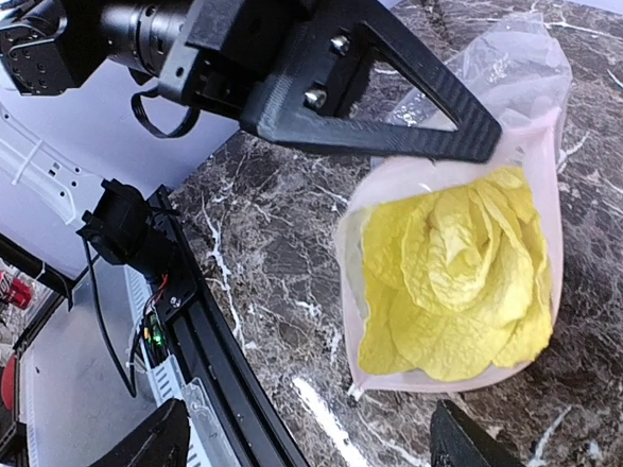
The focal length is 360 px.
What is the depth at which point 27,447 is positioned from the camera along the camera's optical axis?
0.437 meters

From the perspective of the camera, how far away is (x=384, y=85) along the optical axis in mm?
484

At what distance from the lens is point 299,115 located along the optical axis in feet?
0.383

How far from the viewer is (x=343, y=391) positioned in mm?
282

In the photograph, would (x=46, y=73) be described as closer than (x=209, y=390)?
Yes

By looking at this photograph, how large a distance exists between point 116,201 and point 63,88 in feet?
0.816

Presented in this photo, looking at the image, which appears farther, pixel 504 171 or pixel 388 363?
pixel 388 363

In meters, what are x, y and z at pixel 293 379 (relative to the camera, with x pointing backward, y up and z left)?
(-0.309, -0.131, 0.016)

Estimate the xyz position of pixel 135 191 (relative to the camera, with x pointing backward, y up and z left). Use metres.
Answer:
(-0.412, 0.052, 0.218)

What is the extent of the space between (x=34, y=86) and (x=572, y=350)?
40.2cm

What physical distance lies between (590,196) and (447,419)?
0.957 ft

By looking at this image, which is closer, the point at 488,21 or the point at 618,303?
the point at 618,303

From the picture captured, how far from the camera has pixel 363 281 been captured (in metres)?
0.177

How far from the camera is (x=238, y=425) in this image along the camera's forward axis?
30.6 centimetres

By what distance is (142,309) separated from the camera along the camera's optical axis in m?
0.463

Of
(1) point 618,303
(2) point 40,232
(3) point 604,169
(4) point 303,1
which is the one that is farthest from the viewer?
(2) point 40,232

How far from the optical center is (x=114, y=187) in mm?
390

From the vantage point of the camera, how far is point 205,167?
600 millimetres

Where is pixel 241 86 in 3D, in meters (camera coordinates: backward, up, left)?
(-0.123, 0.053, 0.025)

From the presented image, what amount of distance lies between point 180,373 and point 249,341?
9.9 cm

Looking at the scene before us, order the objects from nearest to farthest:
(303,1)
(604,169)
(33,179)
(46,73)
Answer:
(303,1), (46,73), (604,169), (33,179)

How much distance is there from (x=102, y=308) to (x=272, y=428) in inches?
15.38

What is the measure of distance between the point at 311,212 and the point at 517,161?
0.306 metres
